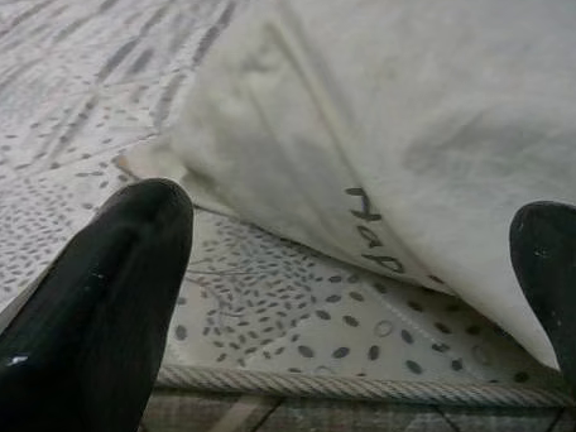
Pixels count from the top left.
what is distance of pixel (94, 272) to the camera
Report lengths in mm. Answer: around 68 mm
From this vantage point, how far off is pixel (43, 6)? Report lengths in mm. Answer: around 629 mm
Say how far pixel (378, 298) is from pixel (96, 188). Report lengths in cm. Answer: around 19.7 cm
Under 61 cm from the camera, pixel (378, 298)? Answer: yes
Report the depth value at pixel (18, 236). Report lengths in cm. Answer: around 30.8 cm
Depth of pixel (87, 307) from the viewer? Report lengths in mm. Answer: around 64 mm
